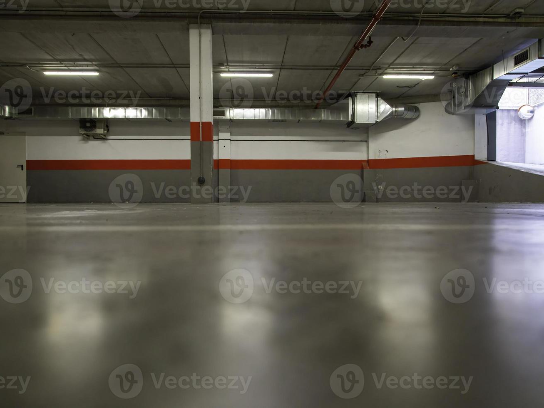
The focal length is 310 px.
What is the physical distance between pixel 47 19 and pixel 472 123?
36.4 feet

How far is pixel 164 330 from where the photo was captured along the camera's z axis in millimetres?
415

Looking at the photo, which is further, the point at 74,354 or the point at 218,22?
the point at 218,22

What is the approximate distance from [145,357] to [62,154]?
12.7 m

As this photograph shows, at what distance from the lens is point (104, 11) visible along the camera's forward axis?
211 inches

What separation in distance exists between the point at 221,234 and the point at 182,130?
10.4 m

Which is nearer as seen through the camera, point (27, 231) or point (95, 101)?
point (27, 231)

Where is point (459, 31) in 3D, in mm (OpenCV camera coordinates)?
(3580, -3303, 6032)

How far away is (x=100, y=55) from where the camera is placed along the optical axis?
23.0ft

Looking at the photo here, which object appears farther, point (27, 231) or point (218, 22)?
point (218, 22)

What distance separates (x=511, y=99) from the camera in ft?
45.0

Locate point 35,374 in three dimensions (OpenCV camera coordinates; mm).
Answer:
(-246, 177, 317)

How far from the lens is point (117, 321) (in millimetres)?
445

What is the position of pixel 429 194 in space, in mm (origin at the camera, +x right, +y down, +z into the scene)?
(5111, -305, 10205)

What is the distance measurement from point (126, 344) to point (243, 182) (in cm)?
1065

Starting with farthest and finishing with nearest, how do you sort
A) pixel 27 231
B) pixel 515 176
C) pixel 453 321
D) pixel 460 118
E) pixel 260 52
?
pixel 460 118 > pixel 515 176 > pixel 260 52 > pixel 27 231 > pixel 453 321

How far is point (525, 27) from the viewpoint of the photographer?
597 cm

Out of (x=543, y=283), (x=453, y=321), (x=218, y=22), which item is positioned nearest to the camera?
(x=453, y=321)

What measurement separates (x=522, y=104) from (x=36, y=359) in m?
17.6

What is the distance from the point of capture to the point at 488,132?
969cm

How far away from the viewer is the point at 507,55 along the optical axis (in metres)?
7.40

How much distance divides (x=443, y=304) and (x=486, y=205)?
5.18 m

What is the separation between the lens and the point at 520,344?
39cm
